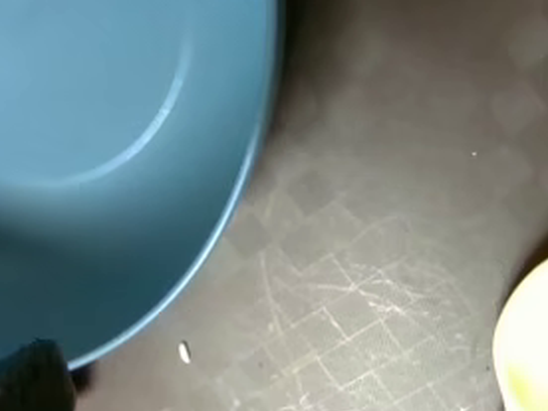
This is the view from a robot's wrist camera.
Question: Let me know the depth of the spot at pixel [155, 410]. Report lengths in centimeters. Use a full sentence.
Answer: The distance from the camera to the spot at pixel [155, 410] comes out to 23.2 cm.

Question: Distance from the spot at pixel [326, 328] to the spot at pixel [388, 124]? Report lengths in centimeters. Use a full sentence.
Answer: A string stretched from the spot at pixel [388, 124] to the spot at pixel [326, 328] would measure 6.7 cm.

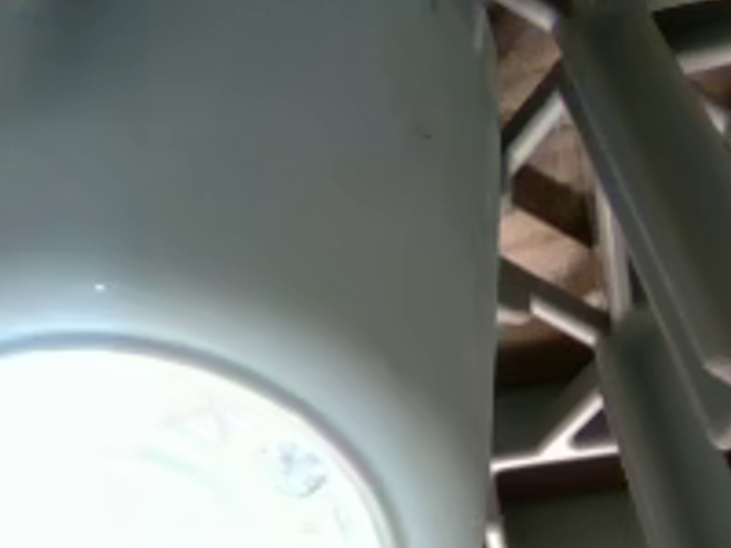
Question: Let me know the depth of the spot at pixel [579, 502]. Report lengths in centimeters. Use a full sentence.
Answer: The distance from the camera to the spot at pixel [579, 502] comes out to 22.7 cm.

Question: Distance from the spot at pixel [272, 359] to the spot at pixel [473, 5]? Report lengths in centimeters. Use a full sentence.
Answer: A string stretched from the spot at pixel [473, 5] to the spot at pixel [272, 359] would measure 7.0 cm.

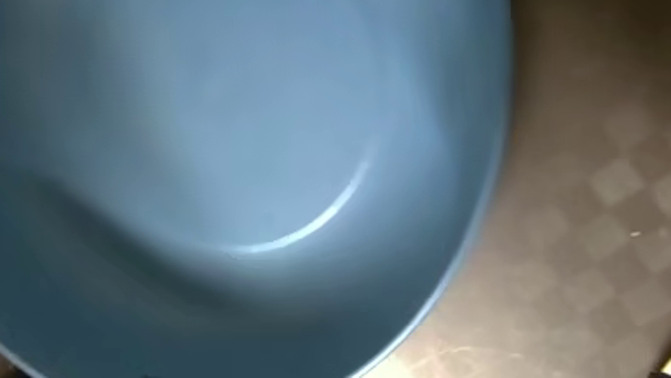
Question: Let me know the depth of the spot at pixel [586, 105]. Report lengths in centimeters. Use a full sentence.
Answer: The distance from the camera to the spot at pixel [586, 105] comes out to 16.5 cm.

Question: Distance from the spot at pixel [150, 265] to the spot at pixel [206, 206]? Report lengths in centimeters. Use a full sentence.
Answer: A string stretched from the spot at pixel [206, 206] to the spot at pixel [150, 265] would measure 3.2 cm.

